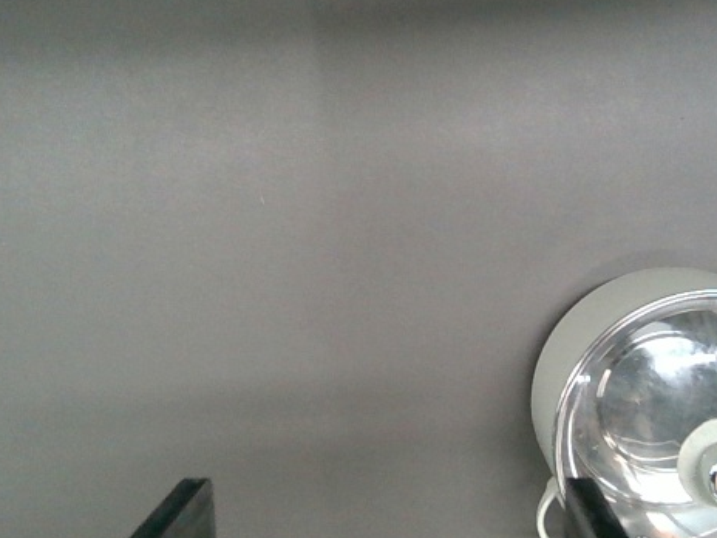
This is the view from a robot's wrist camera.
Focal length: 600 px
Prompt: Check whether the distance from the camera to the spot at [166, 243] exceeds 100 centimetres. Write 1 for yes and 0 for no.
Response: 0

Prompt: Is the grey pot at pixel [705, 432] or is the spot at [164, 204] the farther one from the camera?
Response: The spot at [164, 204].

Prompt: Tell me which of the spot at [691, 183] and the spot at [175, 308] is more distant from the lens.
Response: The spot at [175, 308].

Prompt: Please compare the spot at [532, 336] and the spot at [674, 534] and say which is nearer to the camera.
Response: The spot at [674, 534].

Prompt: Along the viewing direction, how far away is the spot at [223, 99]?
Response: 59.3 centimetres.

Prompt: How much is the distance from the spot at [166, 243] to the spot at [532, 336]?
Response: 37.5 centimetres.

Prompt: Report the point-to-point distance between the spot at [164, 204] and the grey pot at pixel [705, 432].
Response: 51.9 centimetres.

